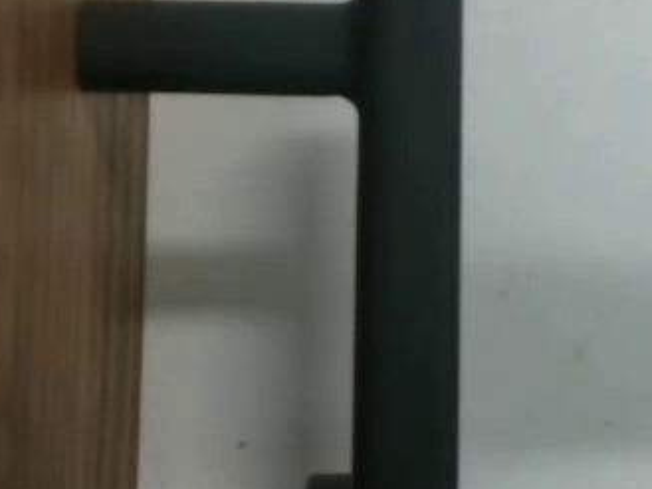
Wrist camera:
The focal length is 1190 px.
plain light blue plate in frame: No.
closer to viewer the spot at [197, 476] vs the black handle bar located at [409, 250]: black handle bar located at [409, 250]
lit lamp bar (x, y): Not in frame.
